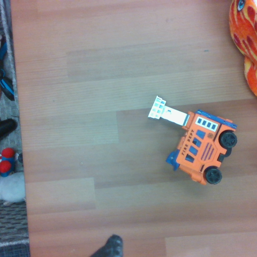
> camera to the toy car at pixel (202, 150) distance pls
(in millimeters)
343
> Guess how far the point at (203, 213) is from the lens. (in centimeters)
37.9
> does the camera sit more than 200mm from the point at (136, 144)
yes
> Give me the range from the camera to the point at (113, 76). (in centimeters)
39.0
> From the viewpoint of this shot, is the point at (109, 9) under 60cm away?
yes
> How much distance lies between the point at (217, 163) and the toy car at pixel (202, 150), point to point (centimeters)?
2.0
